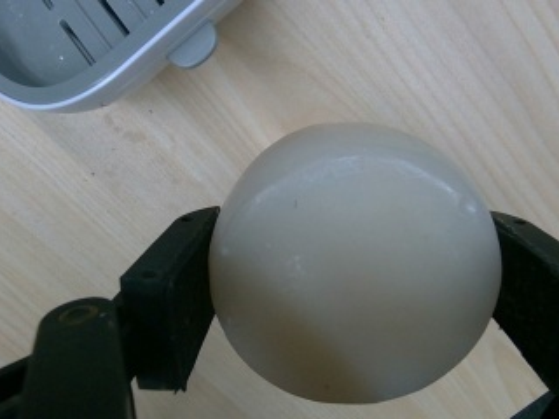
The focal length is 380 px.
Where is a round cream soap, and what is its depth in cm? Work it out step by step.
Pixel: (357, 269)
Opposite edges: (210, 263), (500, 263)
Apparent size = 500 - 210 = 290 px
Real size ≈ 6.3 cm
Distance from the camera = focal length × real size / apparent size = 380 × 6.3 / 290 = 8.3 cm
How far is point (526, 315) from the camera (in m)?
0.079
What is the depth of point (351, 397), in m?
0.087
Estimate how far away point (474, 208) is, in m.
0.077
